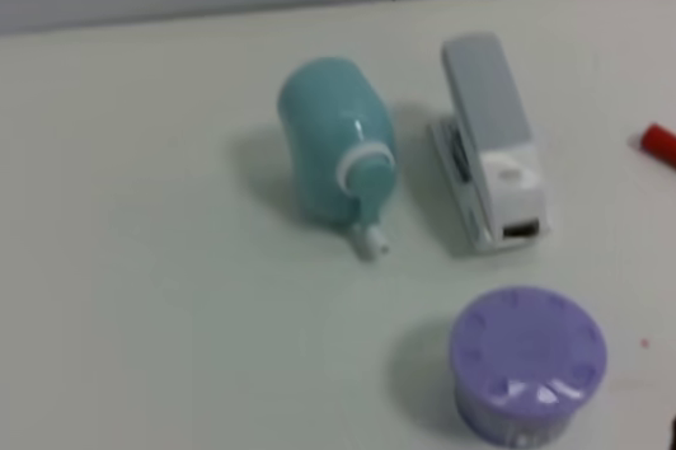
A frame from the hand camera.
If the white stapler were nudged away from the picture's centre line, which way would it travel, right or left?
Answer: right
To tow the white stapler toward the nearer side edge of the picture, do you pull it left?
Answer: no
